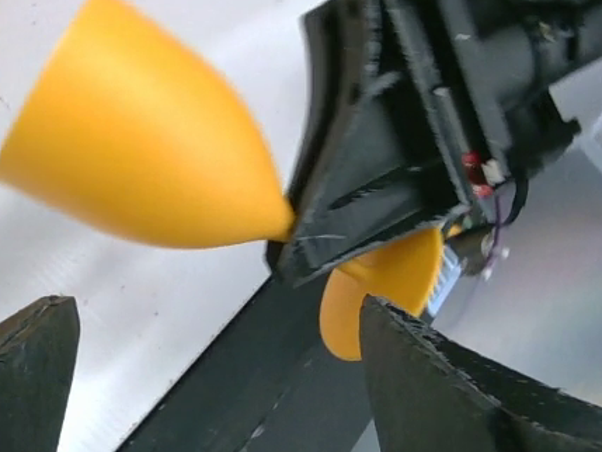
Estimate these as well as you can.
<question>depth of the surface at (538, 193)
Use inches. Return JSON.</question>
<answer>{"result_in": 27}</answer>
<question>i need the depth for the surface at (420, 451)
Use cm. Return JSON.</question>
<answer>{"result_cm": 11}</answer>
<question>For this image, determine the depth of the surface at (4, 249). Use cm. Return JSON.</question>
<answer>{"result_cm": 37}</answer>
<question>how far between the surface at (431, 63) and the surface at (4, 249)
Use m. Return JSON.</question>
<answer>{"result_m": 0.28}</answer>
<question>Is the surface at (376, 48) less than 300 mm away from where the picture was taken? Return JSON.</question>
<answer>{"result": true}</answer>
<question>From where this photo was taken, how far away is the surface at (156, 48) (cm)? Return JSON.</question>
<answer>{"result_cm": 21}</answer>
